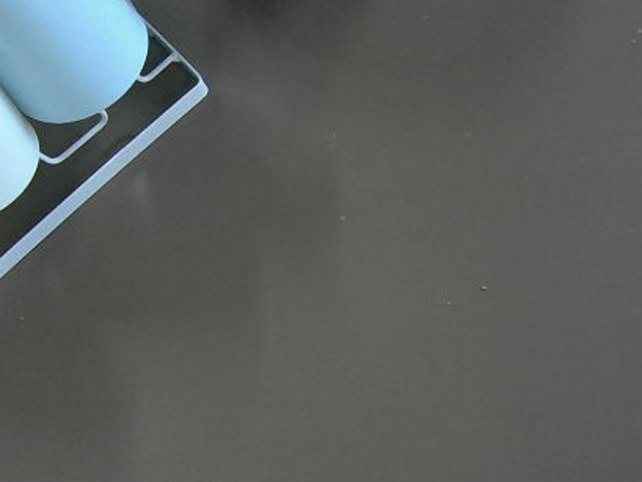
Question: Looking at this photo, what's the depth of the cup rack at 68,204? Use mm. Answer in JSON.
Answer: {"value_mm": 428}

Question: Report the depth value at pixel 410,55. Use mm. Answer in JSON.
Answer: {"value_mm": 436}

Question: Is pixel 196,272 more than 950 mm from where the picture was taken? Answer in JSON.
Answer: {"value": false}

Question: Pixel 300,297 — depth? Use mm. Answer in JSON.
Answer: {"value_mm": 405}

